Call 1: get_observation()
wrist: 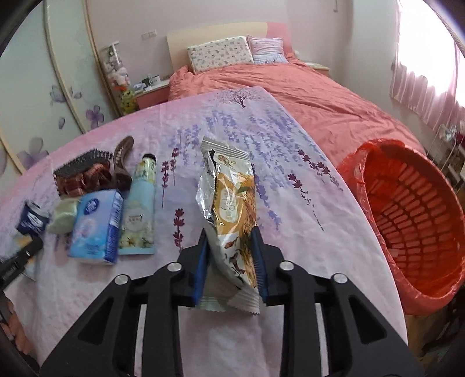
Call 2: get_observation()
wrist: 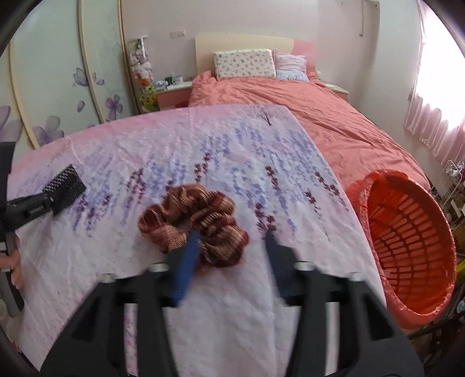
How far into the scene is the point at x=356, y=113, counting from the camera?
1.176 m.
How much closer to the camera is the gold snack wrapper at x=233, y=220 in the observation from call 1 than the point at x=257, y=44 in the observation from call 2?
1.506 m.
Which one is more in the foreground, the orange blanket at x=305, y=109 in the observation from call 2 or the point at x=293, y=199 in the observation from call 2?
The point at x=293, y=199 in the observation from call 2.
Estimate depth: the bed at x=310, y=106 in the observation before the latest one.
0.867 m.
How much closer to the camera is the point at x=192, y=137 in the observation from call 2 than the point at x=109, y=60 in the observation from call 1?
0.963 m.
